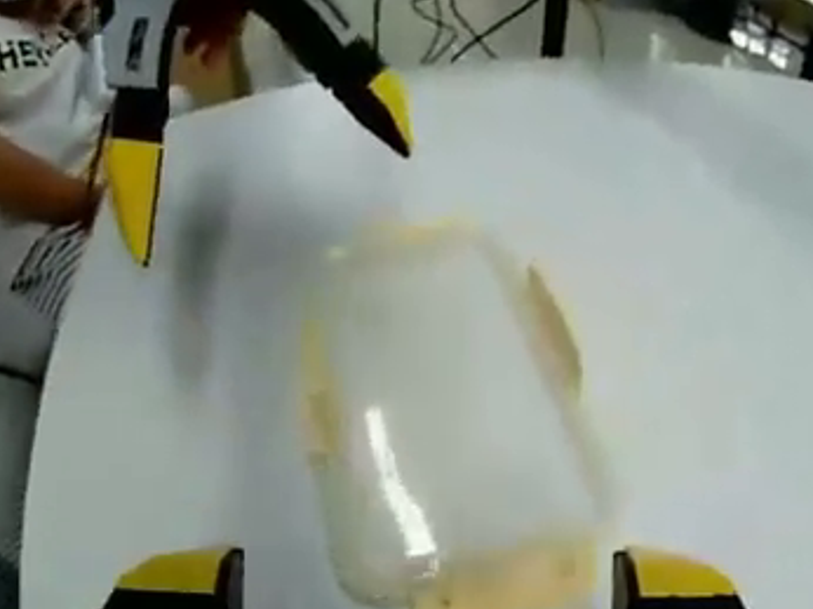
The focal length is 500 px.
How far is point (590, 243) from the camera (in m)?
0.269
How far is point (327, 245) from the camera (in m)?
0.275
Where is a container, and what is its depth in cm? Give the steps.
Position in the image: (442, 433)
Endpoints: (309, 461), (580, 403)
Span in the image = sqrt((580 - 309)^2 + (461 - 403)^2) = 277 px
Physical span ≈ 11.4 cm
Depth = focal length * physical span / span in the image = 500 * 11.4 / 277 = 20.6 cm
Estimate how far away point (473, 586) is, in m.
0.153
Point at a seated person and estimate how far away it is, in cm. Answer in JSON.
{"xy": [22, 118], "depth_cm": 49.3}
